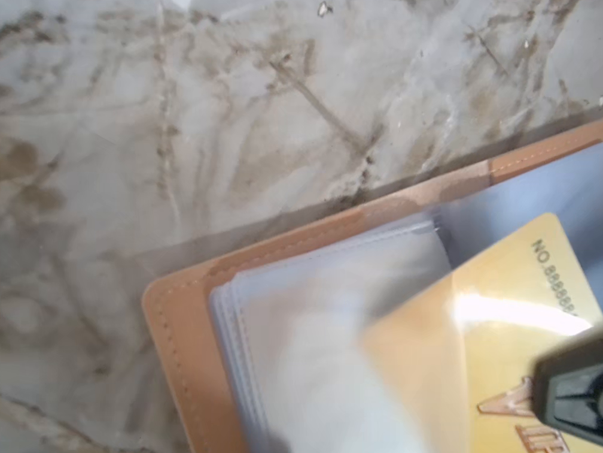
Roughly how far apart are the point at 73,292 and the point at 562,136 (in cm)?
14.7

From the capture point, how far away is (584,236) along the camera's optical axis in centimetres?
13.2

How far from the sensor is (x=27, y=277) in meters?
0.082

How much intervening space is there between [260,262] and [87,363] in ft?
0.145

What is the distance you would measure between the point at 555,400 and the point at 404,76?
0.287 ft

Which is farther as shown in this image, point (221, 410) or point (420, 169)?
point (420, 169)

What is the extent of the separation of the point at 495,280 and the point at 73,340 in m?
0.100

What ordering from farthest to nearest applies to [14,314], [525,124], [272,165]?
[525,124] > [272,165] > [14,314]

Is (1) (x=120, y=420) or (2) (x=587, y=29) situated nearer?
(1) (x=120, y=420)

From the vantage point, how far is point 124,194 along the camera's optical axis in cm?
8.9

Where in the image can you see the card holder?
(186, 359)

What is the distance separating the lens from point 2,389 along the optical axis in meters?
0.080

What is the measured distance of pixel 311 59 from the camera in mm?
105

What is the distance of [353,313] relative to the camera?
0.330ft

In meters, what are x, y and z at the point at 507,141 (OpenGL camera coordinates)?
(0.062, 0.024, -0.129)

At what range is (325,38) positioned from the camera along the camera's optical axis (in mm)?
107

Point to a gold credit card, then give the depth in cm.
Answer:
(514, 383), 10.5 cm

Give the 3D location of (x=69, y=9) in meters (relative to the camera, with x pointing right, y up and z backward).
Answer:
(-0.049, 0.042, -0.086)

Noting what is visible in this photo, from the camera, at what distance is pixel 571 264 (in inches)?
4.02
